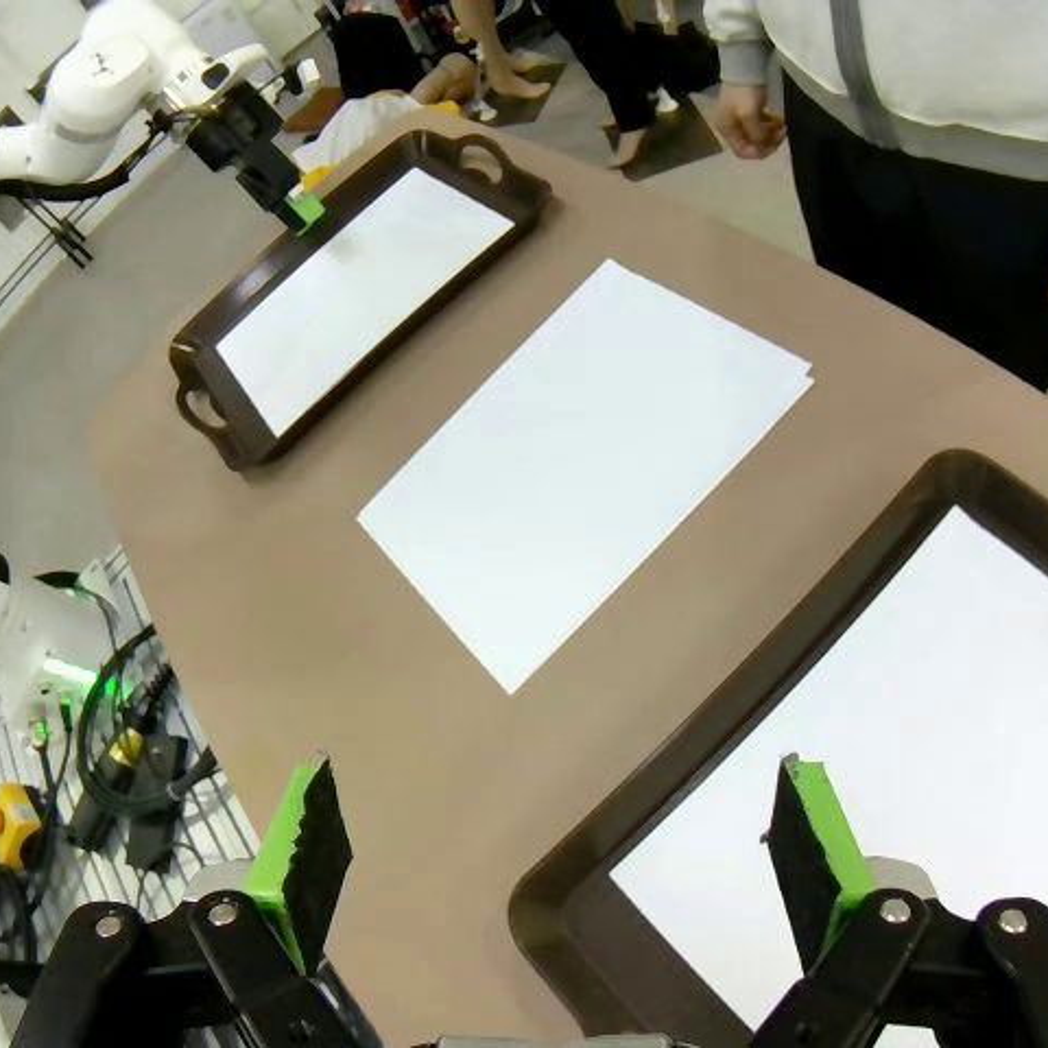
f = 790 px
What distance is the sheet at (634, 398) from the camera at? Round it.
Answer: roughly 57 centimetres
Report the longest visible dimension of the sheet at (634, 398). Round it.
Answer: roughly 30 centimetres
